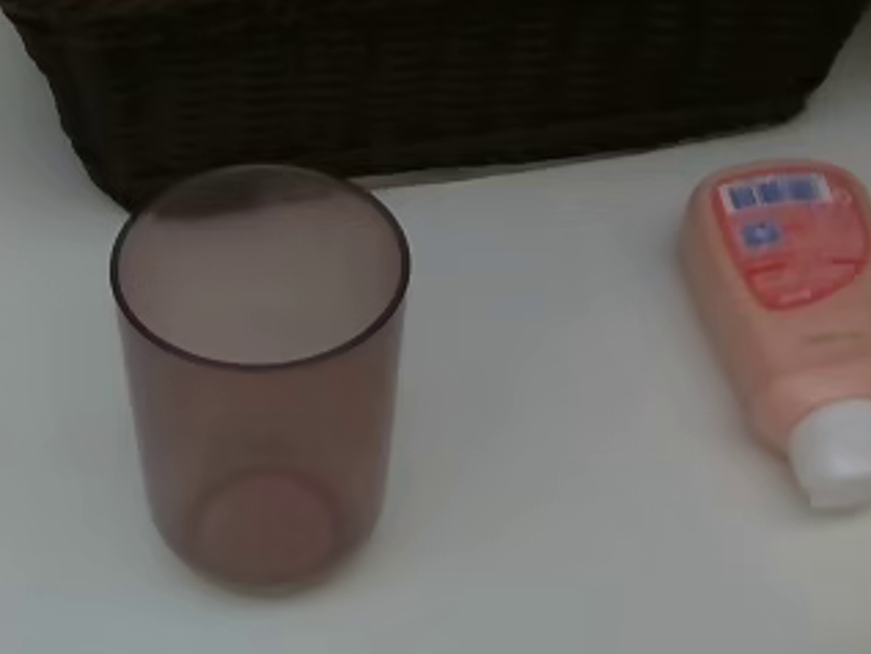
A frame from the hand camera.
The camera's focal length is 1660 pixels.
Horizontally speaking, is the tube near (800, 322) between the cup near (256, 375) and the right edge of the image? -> Yes
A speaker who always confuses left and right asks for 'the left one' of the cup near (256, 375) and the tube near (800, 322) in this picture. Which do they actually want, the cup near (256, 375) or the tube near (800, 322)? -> The tube
